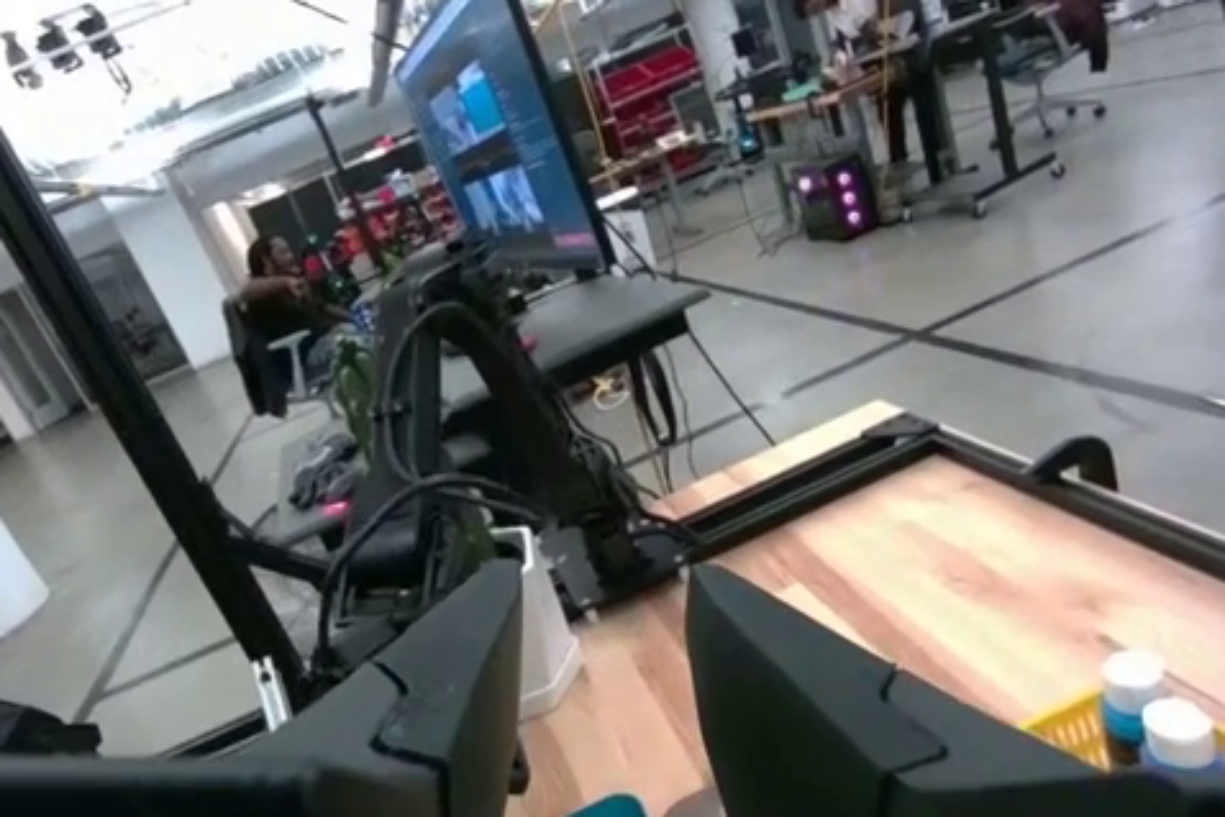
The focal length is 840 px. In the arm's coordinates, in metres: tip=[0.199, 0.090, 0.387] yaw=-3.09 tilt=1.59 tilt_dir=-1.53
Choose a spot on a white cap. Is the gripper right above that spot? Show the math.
White cap: pixel (1180, 733)
Where the gripper would land: below the picture
Offset right in the picture ≈ 0.200 m
Offset up in the picture ≈ 0.233 m
Picture right, in the arm's axes = (cos(yaw), sin(yaw)) = (cos(-3.09), sin(-3.09)) = (-0.999, -0.052)
Picture up, in the arm's axes = (-sin(yaw), cos(yaw)) = (0.052, -0.999)
Move = offset right * picture right + offset up * picture up = 0.200 * (-0.999, -0.052) + 0.233 * (0.052, -0.999) = (-0.188, -0.243) m
Target = tip + move = (0.199, 0.090) + (-0.188, -0.243) = (0.011, -0.153) m
Distance to move = sqrt((-0.188)^2 + (-0.243)^2) = 0.307 m
Lined up (within 0.02 m)? 0.307 >= 0.02, so no
